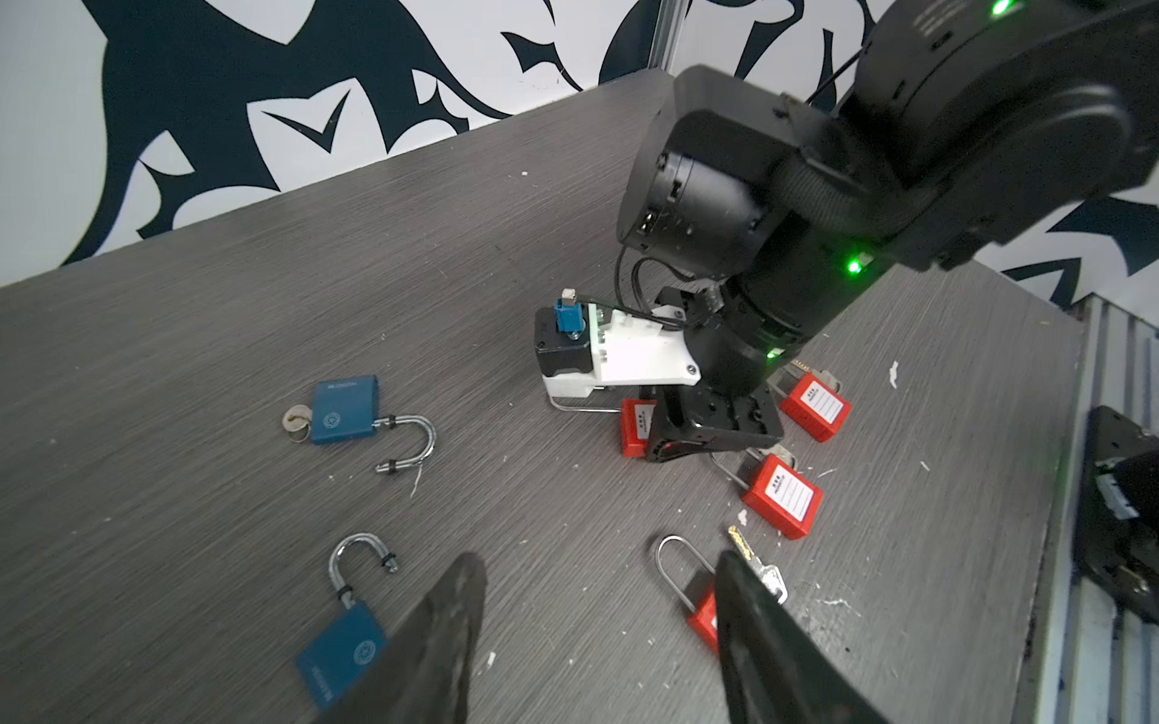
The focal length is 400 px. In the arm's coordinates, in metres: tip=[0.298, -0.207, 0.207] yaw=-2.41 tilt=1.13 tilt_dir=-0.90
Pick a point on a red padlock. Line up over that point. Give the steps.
Red padlock: at (702, 619)
Where the gripper would land: (552, 643)
Error right in the image ≈ 0.091 m
Error up in the image ≈ 0.010 m
Image right, in the arm's axes = (cos(yaw), sin(yaw)) = (cos(-2.41), sin(-2.41)) = (-0.744, -0.668)
Image up, in the arm's axes = (-sin(yaw), cos(yaw)) = (0.668, -0.744)
Move = error right × image right + error up × image up = 0.091 × (-0.744, -0.668) + 0.010 × (0.668, -0.744) = (-0.061, -0.068) m
Target = tip + move = (0.298, -0.207) + (-0.061, -0.068) = (0.237, -0.275) m
Distance to move = √((-0.061)² + (-0.068)²) = 0.091 m
Lined up before moving (within 0.02 m)? 0.091 ≥ 0.02, so no
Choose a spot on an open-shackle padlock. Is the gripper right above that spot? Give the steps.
Open-shackle padlock: at (335, 659)
Where the gripper would land: (552, 643)
Error right in the image ≈ -0.117 m
Error up in the image ≈ -0.006 m
Image right, in the arm's axes = (cos(yaw), sin(yaw)) = (cos(-2.41), sin(-2.41)) = (-0.744, -0.668)
Image up, in the arm's axes = (-sin(yaw), cos(yaw)) = (0.668, -0.744)
Move = error right × image right + error up × image up = -0.117 × (-0.744, -0.668) + (-0.006) × (0.668, -0.744) = (0.083, 0.083) m
Target = tip + move = (0.298, -0.207) + (0.083, 0.083) = (0.381, -0.124) m
Distance to move = √(0.083² + 0.083²) = 0.117 m
Lined up (within 0.02 m)? 0.117 ≥ 0.02, so no
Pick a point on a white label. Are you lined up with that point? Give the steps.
White label: at (786, 491)
Where the gripper would land: (552, 643)
Error right in the image ≈ 0.171 m
Error up in the image ≈ 0.087 m
Image right, in the arm's axes = (cos(yaw), sin(yaw)) = (cos(-2.41), sin(-2.41)) = (-0.744, -0.668)
Image up, in the arm's axes = (-sin(yaw), cos(yaw)) = (0.668, -0.744)
Move = error right × image right + error up × image up = 0.171 × (-0.744, -0.668) + 0.087 × (0.668, -0.744) = (-0.069, -0.179) m
Target = tip + move = (0.298, -0.207) + (-0.069, -0.179) = (0.229, -0.386) m
Distance to move = √((-0.069)² + (-0.179)²) = 0.192 m
Lined up (within 0.02 m)? 0.192 ≥ 0.02, so no
